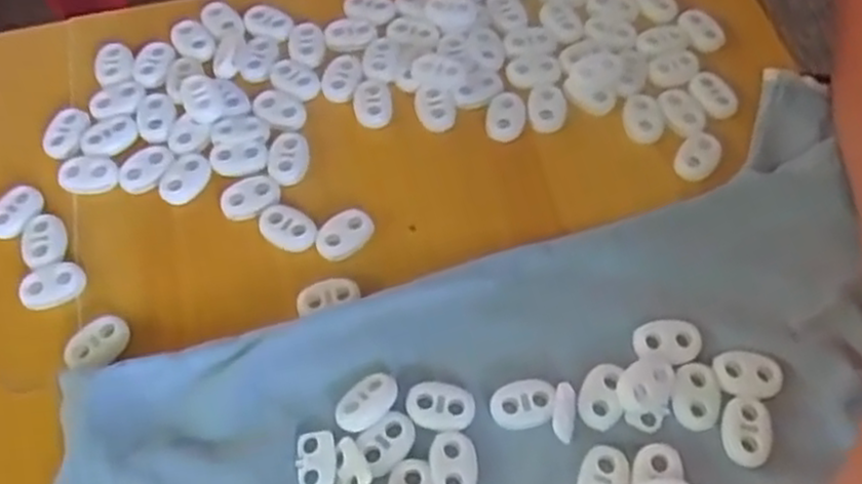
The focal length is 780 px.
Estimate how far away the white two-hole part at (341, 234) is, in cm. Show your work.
Edges: (318, 252), (369, 216)
Actual size ≈ 2.3 cm
Apparent size = sqrt((369 - 318)^2 + (252 - 216)^2) = 62 px
Depth = focal length * actual size / apparent size = 780 * 2.3 / 62 = 28.9 cm
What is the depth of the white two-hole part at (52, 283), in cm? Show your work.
Edges: (18, 297), (85, 273)
Actual size ≈ 2.5 cm
Apparent size = sqrt((85 - 18)^2 + (297 - 273)^2) = 71 px
Depth = focal length * actual size / apparent size = 780 * 2.5 / 71 = 27.5 cm
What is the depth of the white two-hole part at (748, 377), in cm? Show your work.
Edges: (712, 367), (783, 379)
Actual size ≈ 2.4 cm
Apparent size = sqrt((783 - 712)^2 + (379 - 367)^2) = 72 px
Depth = focal length * actual size / apparent size = 780 * 2.4 / 72 = 26.0 cm
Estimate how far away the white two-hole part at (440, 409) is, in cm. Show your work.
Edges: (405, 405), (475, 405)
Actual size ≈ 2.3 cm
Apparent size = 475 - 405 = 70 px
Depth = focal length * actual size / apparent size = 780 * 2.3 / 70 = 25.6 cm
